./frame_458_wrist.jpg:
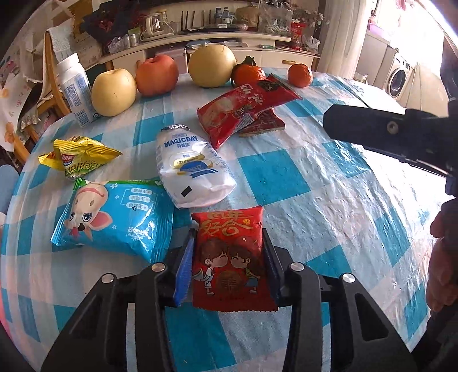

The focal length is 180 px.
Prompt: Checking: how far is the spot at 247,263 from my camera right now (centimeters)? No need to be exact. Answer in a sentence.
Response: The distance between the lens and the spot at 247,263 is 10cm.

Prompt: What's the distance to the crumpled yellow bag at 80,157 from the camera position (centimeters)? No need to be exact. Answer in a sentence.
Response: In this image, the depth of the crumpled yellow bag at 80,157 is roughly 13cm.

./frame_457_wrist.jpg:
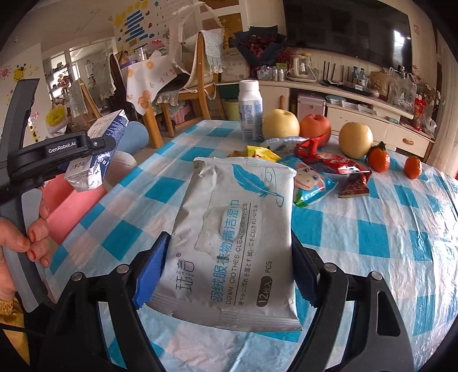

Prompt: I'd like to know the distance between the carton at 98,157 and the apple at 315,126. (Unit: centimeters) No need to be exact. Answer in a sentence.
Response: The distance of the carton at 98,157 from the apple at 315,126 is about 37cm.

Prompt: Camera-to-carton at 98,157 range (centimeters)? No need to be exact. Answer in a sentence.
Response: Looking through the camera, the carton at 98,157 is about 16cm away.

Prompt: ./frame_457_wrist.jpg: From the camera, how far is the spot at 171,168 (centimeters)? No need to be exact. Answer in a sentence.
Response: The camera sees the spot at 171,168 at a depth of 33cm.

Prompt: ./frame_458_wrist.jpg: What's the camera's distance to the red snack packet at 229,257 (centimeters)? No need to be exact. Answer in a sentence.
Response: Relative to the camera, the red snack packet at 229,257 sits at a depth of 10cm.

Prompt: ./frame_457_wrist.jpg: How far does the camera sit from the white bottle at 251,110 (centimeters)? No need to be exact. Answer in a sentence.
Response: The image puts the white bottle at 251,110 at a depth of 33cm.

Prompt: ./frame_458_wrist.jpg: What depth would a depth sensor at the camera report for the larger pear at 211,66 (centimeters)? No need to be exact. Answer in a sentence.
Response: Measured from the camera, the larger pear at 211,66 is 22cm away.

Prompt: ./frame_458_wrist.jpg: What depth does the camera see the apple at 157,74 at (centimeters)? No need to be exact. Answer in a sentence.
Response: The camera is separated from the apple at 157,74 by 22cm.

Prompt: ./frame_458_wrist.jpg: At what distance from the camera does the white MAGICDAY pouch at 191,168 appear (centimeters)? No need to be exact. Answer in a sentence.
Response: Measured from the camera, the white MAGICDAY pouch at 191,168 is 14cm away.

